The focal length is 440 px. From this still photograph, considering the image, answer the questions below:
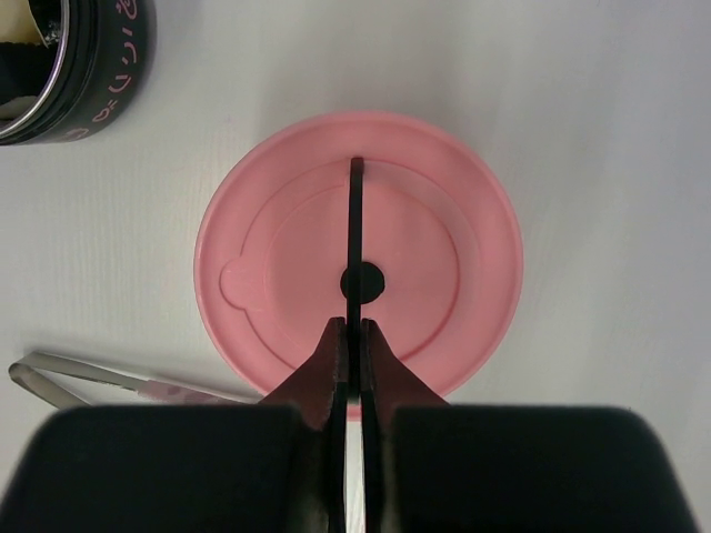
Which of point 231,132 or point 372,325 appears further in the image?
point 231,132

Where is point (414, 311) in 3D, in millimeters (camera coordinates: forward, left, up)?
(168, -21, -16)

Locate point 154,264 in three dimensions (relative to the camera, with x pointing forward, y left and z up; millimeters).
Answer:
(258, 122, 4)

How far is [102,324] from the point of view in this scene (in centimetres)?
27.2

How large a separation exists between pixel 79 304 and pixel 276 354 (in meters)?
0.172

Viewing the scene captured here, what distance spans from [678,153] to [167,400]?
1.058 ft

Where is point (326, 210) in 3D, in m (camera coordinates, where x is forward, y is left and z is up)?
(0.156, 0.012, 0.022)

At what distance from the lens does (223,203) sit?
0.497 feet

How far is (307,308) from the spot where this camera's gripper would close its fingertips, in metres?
0.027

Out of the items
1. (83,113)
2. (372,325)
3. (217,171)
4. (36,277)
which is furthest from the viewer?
(36,277)

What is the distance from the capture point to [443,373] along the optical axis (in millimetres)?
177

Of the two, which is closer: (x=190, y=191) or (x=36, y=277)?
(x=190, y=191)

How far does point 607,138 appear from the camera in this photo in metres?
0.223

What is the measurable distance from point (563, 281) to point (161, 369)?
25.2 cm

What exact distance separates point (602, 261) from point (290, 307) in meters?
0.180

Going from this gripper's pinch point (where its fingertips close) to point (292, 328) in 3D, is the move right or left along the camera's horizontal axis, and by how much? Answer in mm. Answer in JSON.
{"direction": "left", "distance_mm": 25}

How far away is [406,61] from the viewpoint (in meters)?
0.219

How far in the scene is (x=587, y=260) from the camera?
0.243 meters

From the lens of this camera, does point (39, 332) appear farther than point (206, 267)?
Yes

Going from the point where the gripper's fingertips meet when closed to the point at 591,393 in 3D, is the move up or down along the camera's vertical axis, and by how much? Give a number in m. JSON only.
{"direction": "down", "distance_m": 0.056}

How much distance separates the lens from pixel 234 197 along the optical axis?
151 millimetres

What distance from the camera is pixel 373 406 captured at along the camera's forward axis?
75mm

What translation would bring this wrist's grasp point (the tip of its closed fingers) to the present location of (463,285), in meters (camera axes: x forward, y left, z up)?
(0.016, -0.041, 0.014)

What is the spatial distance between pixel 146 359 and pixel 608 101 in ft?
1.000

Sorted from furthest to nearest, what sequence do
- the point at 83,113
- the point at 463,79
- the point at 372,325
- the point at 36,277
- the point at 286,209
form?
the point at 36,277
the point at 463,79
the point at 83,113
the point at 286,209
the point at 372,325

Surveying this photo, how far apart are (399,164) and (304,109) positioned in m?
0.102

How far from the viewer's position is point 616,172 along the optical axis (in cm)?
22.8
